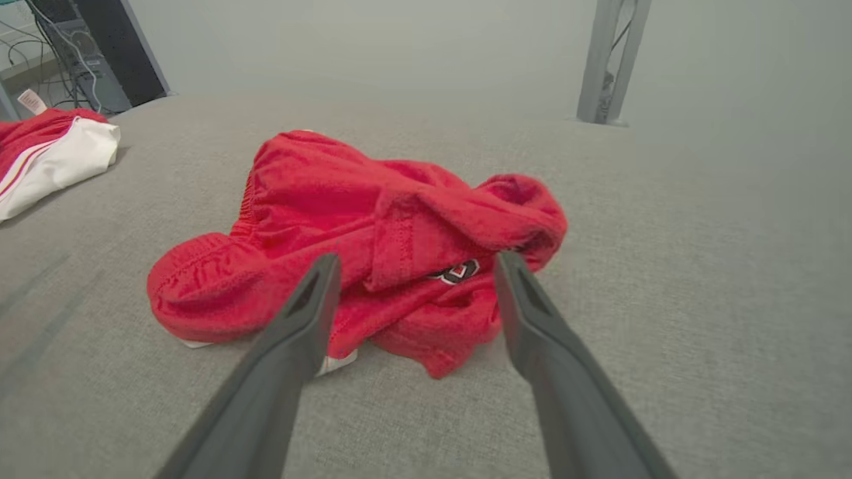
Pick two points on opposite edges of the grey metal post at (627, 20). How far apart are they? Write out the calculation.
True size: about 7.4 cm
Edges: (596, 15), (645, 24)
Size in pixels = sqrt((645 - 596)^2 + (24 - 15)^2) = 50 px
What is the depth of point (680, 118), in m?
0.623
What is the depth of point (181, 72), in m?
0.923
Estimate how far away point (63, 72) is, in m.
1.415
